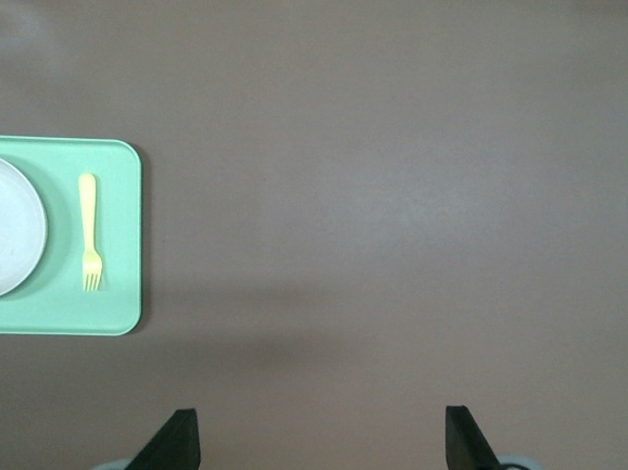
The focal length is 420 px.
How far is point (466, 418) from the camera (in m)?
0.136
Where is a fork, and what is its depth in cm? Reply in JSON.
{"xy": [89, 233], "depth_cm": 56.7}
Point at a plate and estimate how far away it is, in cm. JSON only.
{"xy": [12, 243], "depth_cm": 56.4}
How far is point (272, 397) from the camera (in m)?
0.591
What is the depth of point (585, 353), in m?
0.600
